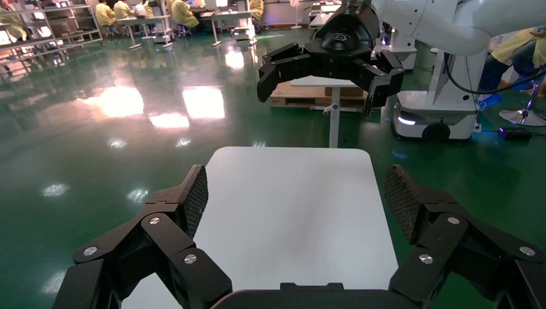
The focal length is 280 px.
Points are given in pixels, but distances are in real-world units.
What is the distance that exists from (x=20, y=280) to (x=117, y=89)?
105.47 inches

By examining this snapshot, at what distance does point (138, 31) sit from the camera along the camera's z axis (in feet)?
20.034

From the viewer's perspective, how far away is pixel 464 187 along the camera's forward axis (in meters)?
1.709

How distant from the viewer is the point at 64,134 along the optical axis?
8.441 feet

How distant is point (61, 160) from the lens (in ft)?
7.274

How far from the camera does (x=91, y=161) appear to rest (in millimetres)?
2203

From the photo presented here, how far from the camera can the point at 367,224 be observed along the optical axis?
2.340 feet

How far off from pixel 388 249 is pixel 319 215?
7.17 inches

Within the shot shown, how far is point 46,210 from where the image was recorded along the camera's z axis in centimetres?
175.3

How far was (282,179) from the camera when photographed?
33.94 inches

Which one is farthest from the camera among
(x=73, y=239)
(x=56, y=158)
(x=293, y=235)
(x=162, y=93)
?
(x=162, y=93)

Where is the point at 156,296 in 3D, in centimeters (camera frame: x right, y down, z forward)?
(-23.3, 27.5, 55.2)

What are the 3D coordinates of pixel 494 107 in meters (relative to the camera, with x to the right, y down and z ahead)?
(2.131, -0.491, 2.683)

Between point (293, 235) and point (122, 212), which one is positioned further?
point (122, 212)

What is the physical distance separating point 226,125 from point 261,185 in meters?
1.936

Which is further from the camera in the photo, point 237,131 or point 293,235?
point 237,131

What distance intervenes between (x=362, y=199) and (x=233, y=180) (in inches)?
15.01

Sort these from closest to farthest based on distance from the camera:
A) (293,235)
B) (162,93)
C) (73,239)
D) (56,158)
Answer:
(293,235), (73,239), (56,158), (162,93)

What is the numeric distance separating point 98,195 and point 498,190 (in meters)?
2.549

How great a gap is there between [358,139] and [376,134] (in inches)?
7.04

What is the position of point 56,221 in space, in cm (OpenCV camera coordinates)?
(-131.9, 38.4, 168.4)

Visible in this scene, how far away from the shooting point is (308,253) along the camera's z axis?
63.8 centimetres

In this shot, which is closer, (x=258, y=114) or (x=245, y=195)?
(x=245, y=195)
